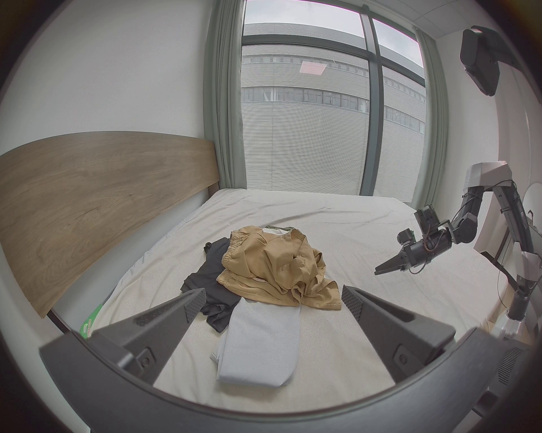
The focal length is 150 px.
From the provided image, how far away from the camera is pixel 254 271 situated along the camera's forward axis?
1.225 feet

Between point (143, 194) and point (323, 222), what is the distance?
0.891 m

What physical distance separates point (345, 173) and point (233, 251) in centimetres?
155.6

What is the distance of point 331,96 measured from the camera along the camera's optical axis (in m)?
1.177

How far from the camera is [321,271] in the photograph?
1.347ft

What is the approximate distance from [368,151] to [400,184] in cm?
59.9

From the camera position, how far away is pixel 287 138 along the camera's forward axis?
1.359m

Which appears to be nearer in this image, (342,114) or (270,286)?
(270,286)

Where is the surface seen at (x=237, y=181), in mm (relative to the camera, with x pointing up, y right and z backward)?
(342, -331, -1385)

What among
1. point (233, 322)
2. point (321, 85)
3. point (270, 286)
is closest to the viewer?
point (233, 322)

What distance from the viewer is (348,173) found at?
1.493m

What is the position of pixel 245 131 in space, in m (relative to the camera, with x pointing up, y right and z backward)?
(0.858, -0.258, -1.324)

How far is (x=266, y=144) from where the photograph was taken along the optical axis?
4.519 feet

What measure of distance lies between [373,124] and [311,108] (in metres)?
0.691

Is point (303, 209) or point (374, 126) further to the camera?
point (374, 126)

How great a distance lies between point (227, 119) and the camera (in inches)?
43.83

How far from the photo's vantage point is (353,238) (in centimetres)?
63.9

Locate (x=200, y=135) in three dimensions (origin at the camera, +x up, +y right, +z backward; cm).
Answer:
(72.0, -62.8, -110.5)

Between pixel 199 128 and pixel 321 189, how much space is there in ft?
4.447

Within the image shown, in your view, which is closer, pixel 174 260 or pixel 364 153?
pixel 174 260

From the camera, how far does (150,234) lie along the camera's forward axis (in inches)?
22.45

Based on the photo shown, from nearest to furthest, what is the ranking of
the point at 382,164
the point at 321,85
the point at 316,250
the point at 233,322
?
the point at 233,322, the point at 316,250, the point at 321,85, the point at 382,164

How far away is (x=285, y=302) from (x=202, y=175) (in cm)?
104.2
